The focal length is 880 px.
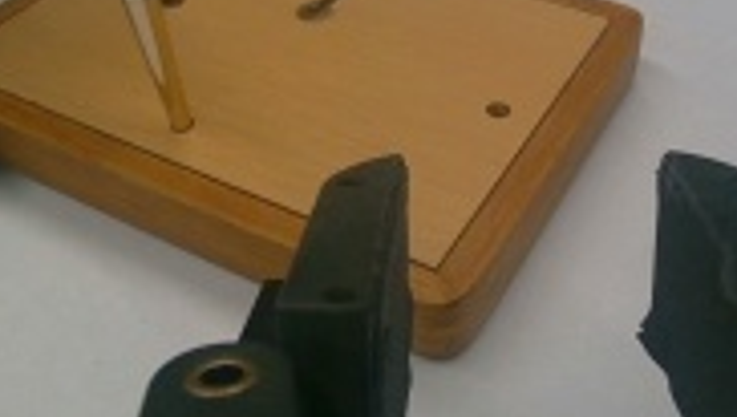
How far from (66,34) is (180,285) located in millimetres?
89

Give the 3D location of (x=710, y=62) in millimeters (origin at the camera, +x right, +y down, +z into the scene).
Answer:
(106, -45, 261)

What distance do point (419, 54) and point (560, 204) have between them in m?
0.056

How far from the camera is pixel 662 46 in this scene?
26.8 centimetres

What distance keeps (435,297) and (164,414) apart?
12.0 centimetres

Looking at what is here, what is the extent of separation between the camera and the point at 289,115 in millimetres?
226

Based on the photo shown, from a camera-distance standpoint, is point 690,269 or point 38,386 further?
point 38,386

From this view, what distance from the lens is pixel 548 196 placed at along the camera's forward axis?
0.697 ft

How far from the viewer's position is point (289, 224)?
20.2cm

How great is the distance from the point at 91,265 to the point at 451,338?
0.303 ft

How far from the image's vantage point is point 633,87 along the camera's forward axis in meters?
0.255

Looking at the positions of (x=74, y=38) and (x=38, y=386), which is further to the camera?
(x=74, y=38)

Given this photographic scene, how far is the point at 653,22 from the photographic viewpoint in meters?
0.277

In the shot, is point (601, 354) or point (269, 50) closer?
point (601, 354)

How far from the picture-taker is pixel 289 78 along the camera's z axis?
9.31 inches

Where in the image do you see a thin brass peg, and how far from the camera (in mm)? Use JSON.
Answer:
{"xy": [155, 50], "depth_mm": 216}

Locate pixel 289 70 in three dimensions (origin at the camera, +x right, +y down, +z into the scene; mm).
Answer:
(-21, -37, 239)

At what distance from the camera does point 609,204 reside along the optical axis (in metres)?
0.224
